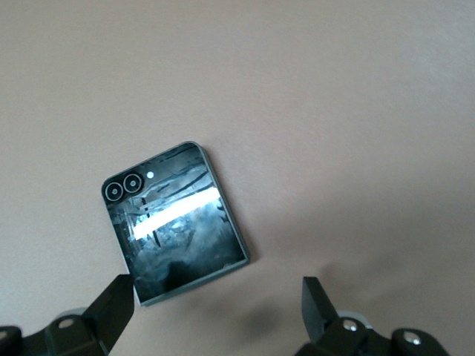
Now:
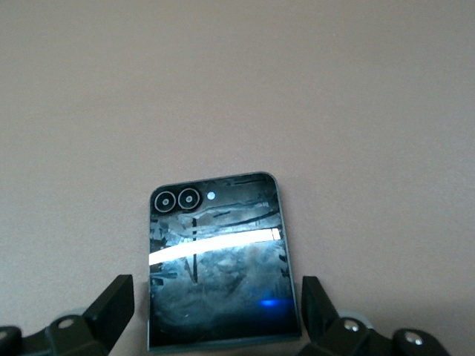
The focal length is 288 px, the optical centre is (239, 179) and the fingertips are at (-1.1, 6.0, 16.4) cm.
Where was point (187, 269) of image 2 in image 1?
[149, 239]
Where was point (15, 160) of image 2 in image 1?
out of view
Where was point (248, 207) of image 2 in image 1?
[182, 175]
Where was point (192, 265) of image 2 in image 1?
[152, 234]
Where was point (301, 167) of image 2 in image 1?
[221, 125]
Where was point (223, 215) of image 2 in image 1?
[164, 188]
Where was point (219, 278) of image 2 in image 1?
[176, 238]
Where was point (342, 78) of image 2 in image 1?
[238, 28]
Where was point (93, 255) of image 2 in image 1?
[75, 250]
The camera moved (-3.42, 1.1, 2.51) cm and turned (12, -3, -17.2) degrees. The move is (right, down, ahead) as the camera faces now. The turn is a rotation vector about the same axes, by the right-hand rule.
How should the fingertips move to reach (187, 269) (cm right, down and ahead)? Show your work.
Match in image 1: (149, 239)
Lens distortion: small
Without the rotation = (149, 239) rotated by (-12, 3, 17.2) degrees = (137, 274)
Disparity in x = 137 - 187 = -50 px
Pixels from centre = 137 - 239 = -102 px
Depth = (focal length * move right - pixels from centre * move ahead) / disparity = (288 * (-3.42) - (-102) * 2.51) / (-50) = (-984.96 - (-256.02)) / (-50) = -728.94 / (-50) = 14.6 cm
Right of the camera = (x - centre x) * depth / focal length = (187 - 239) * 14.6 / 288 = -2.6 cm
Down from the camera = (y - centre y) * depth / focal length = (269 - 179) * 14.6 / 288 = 4.6 cm
From the fingertips = (right, down, depth) - fingertips = (-2.6, 4.6, 14.6) - (-1.1, 6.0, 16.4) = (-1.5, -1.4, -1.8) cm
Is that point where the fingertips would close? maybe
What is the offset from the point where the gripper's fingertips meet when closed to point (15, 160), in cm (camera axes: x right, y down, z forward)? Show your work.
Match in image 1: out of view, so can't triangulate
Depth: about 20.3 cm
Right of the camera: about -16.0 cm
Down from the camera: about -1.3 cm
From the fingertips = (right, down, depth) - fingertips = (-16.0, -1.3, 20.3) - (-1.1, 6.0, 16.4) = (-14.9, -7.3, 3.9) cm
Is that point where the fingertips would close? no
